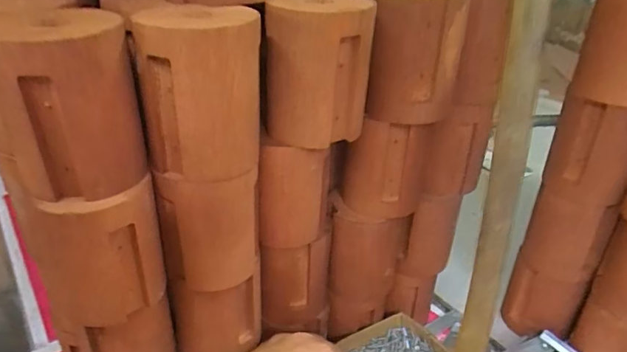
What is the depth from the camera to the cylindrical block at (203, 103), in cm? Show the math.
Opposite edges: (195, 5), (195, 179)
Real span parallel to the image plane ≈ 11.6 cm
Span in pixels = 179 − 5 = 174 px
Focal length ≈ 470 px
Distance = focal length × real span ÷ span in pixels = 470 × 11.6 ÷ 174 = 31.3 cm
